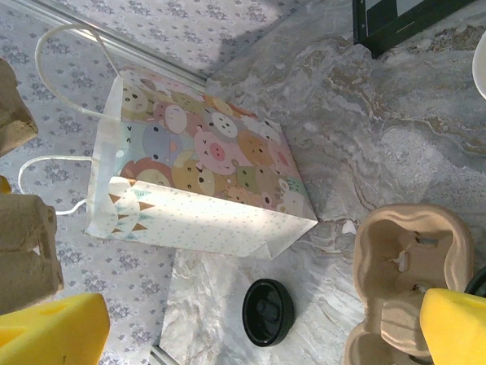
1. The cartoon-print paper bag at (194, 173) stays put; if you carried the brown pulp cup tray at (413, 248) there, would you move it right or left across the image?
Left.
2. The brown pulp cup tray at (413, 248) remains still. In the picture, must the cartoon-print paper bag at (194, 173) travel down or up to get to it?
Down.
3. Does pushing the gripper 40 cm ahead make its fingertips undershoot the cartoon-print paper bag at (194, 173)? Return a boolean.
False
